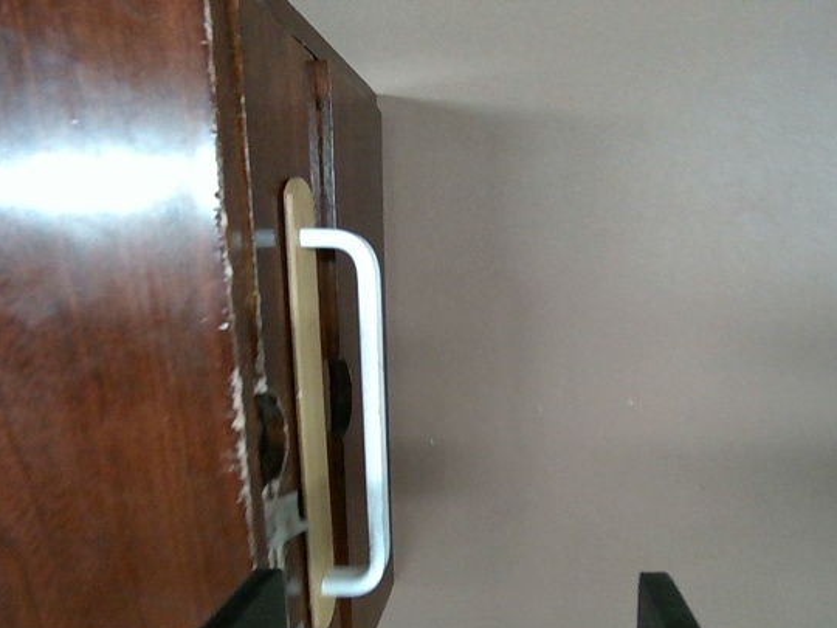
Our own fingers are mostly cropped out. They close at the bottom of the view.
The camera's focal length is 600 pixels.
**Is the white U-shaped bar handle located at (344, 580) sitting left or right of the fingertips?**
left

